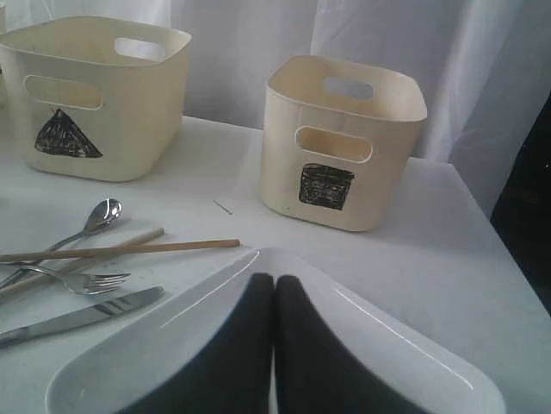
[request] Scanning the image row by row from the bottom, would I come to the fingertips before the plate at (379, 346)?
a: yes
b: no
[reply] b
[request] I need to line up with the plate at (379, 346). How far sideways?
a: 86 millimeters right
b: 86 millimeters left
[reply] a
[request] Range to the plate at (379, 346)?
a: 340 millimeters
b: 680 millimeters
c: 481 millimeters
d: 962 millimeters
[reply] a
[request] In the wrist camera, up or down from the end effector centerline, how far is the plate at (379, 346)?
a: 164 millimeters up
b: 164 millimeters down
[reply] b
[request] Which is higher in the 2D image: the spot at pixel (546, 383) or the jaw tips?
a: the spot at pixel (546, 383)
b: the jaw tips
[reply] b
